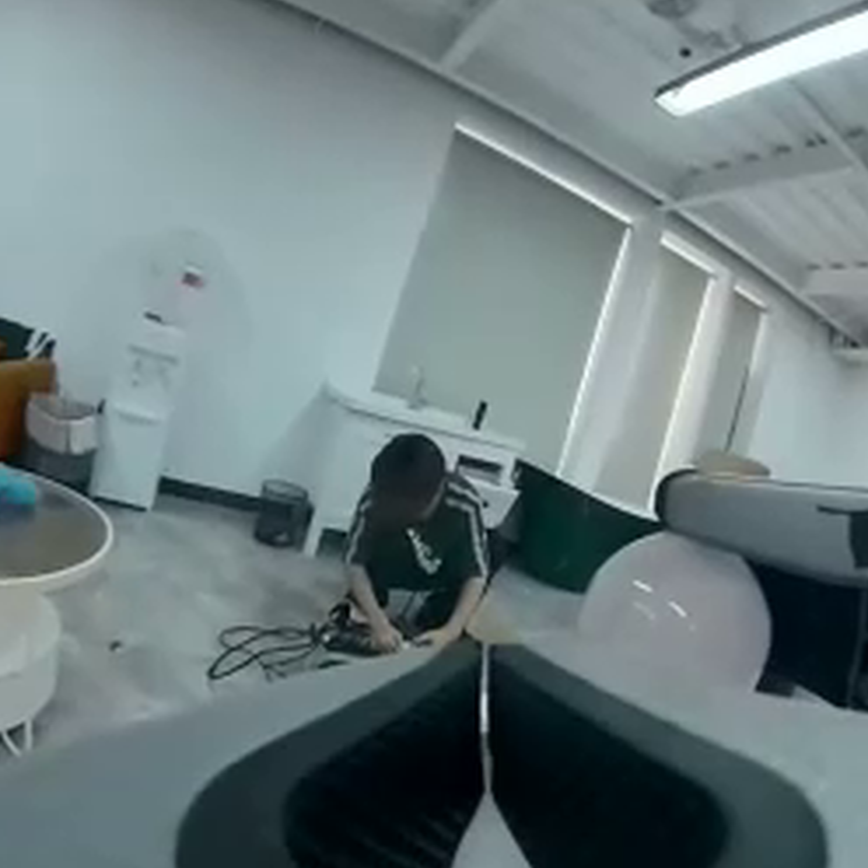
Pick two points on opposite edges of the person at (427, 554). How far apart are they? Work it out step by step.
Actual size ≈ 50.0 cm
Edges: (347, 534), (486, 569)
Size in pixels = √((486 − 347)² + (569 − 534)²) = 143 px
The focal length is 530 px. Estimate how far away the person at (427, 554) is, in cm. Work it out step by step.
Distance from the camera = focal length × actual size / size in pixels = 530 × 50.0 / 143 = 185.3 cm
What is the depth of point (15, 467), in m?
1.866
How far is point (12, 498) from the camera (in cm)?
92.7
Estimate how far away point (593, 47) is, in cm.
250.2
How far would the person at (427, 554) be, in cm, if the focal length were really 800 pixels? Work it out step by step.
Distance from the camera = focal length × actual size / size in pixels = 800 × 50.0 / 143 = 279.7 cm
